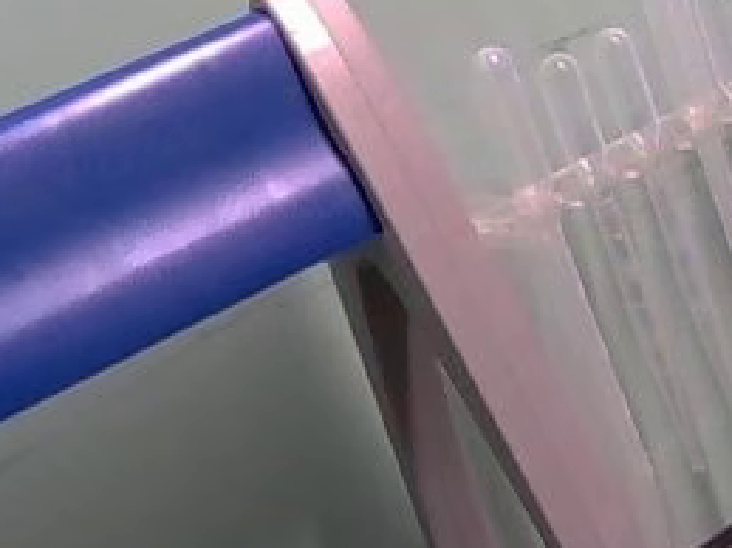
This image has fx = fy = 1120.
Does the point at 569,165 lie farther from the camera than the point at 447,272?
yes

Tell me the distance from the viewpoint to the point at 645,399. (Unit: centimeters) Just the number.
50.7

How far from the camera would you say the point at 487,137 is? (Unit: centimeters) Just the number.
49.9

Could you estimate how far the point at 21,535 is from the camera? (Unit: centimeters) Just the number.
43.8

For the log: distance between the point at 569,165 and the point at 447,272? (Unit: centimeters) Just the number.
20.2

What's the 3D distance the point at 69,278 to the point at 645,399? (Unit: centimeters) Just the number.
31.1

